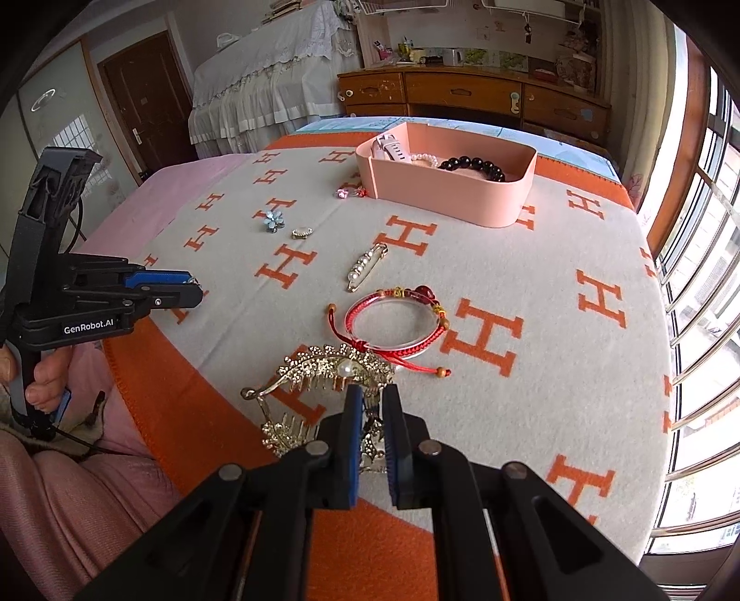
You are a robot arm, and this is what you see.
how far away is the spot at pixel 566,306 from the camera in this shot 16.8 cm.
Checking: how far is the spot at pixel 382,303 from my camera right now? 19.5 cm.
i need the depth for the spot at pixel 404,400 15.3 cm.
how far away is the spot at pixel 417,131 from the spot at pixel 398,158 12.1 cm.
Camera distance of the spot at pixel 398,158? 23.9 cm.
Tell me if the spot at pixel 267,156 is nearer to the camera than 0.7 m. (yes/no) Yes.
